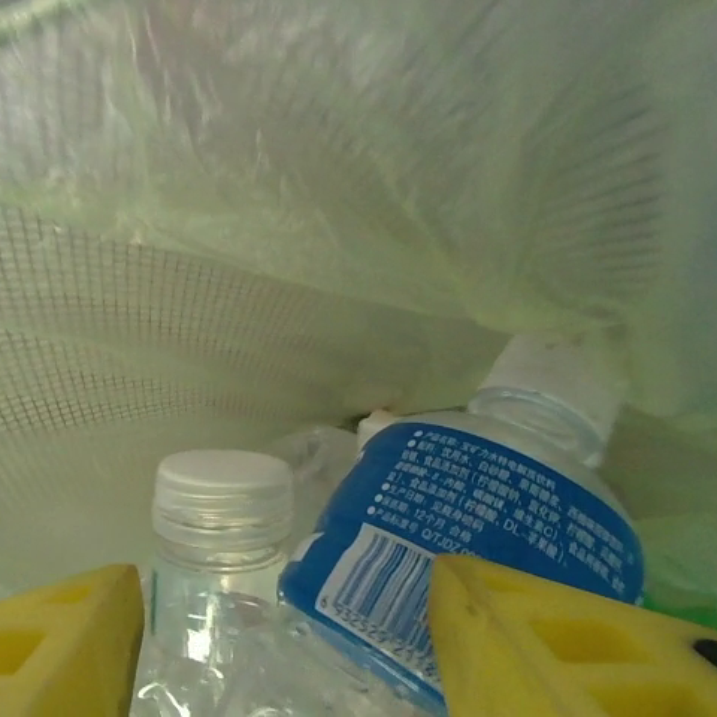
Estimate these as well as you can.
### For the gripper to reach the bag located at column 315, row 179, is the correct image-space direction down or up?
up

### Does a forward translation of 30 millimeters carry the gripper's fingertips past the point level with the blue-labelled bottle located at column 480, row 523? Write 1 for yes and 0 for no.
1

### As seen from the wrist camera, should the blue-labelled bottle located at column 480, row 523 be pushed left or right so that it lines up with the gripper?
left

### If the robot picked up the blue-labelled bottle located at column 480, row 523, would it need to carry it left or right to reach the bag located at column 315, row 179?
left

### Does a forward translation of 20 millimeters carry the gripper's fingertips past the point level with the bag located at column 315, row 179? Write 1 for yes and 0 for no.
0

### To be placed on the blue-labelled bottle located at column 480, row 523, does the bag located at column 315, row 179 have to go down or up in the frame?
down

